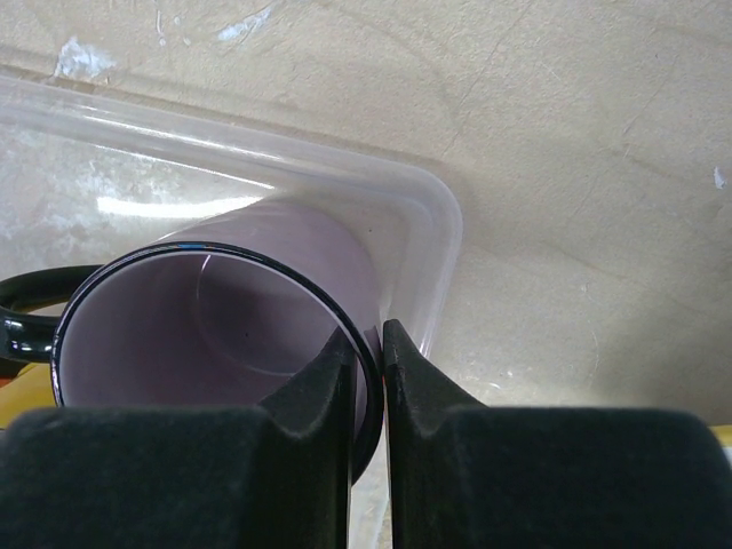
Query: Does the spot at pixel (336,124) fall at a range of less than 9.2 cm from the camera? Yes or no?
Result: No
Query: Say how far the spot at pixel (686,39) is from the spot at pixel (387,192). I need it in centimetres. No need to be exact. Number only.
Result: 12
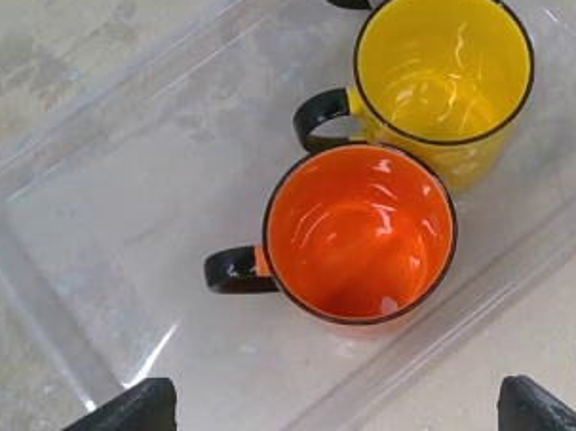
Query: Does the spot at pixel (177,46) fall at a range of less than 70 cm from the camera? Yes or no?
Result: Yes
Query: Say how far the spot at pixel (436,344) is from the spot at pixel (379,342). I need it in centimetres. No need to be exact. Number only.
Result: 3
